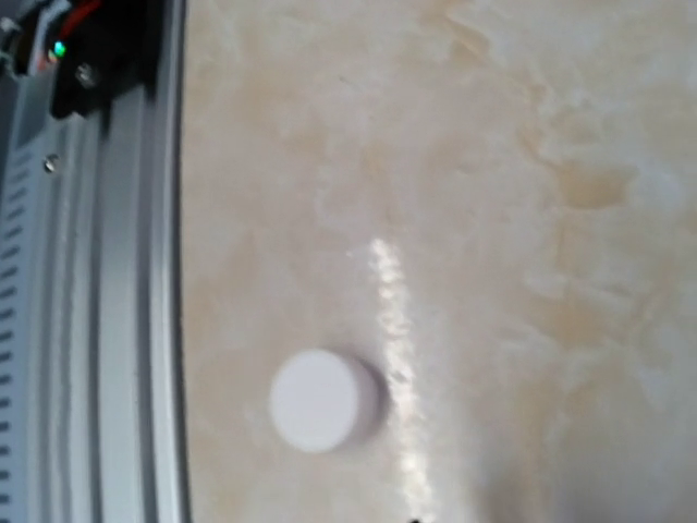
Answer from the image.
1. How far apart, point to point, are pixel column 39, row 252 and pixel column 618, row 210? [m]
About 0.242 m.
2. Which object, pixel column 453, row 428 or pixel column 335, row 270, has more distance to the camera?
Probably pixel column 335, row 270.
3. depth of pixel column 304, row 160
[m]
The depth is 0.187 m.
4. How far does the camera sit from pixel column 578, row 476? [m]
The depth is 0.125 m.
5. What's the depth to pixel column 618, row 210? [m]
Pixel column 618, row 210 sits about 0.136 m away.
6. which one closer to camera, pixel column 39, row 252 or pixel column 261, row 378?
It looks like pixel column 261, row 378 is nearer.
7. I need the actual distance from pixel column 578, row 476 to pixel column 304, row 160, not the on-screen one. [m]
Straight line: 0.128 m.
